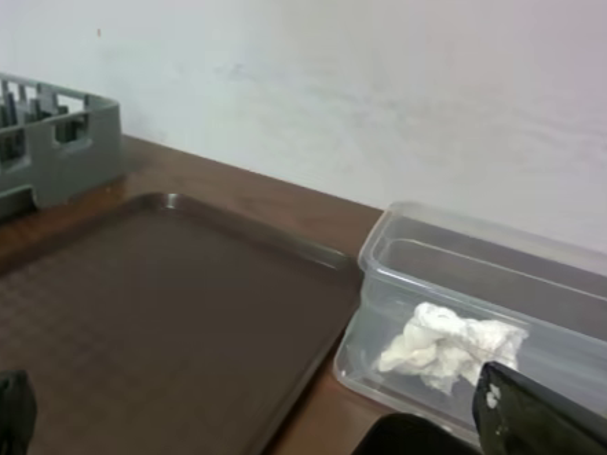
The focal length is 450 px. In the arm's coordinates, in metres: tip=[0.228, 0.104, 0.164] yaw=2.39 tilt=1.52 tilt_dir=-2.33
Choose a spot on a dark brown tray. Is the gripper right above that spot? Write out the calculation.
Dark brown tray: at (168, 323)
Where the gripper would land: below the image
Error right in the image: about -0.054 m
Error up in the image: about 0.226 m
Image right, in the arm's axes = (cos(yaw), sin(yaw)) = (cos(2.39), sin(2.39)) = (-0.731, 0.683)
Image up, in the arm's axes = (-sin(yaw), cos(yaw)) = (-0.683, -0.731)
Move = error right * image right + error up * image up = -0.054 * (-0.731, 0.683) + 0.226 * (-0.683, -0.731) = (-0.115, -0.202) m
Goal = tip + move = (0.228, 0.104) + (-0.115, -0.202) = (0.113, -0.098) m
Distance to move = sqrt((-0.115)^2 + (-0.202)^2) = 0.232 m
Lined up (within 0.02 m)? 0.232 >= 0.02, so no
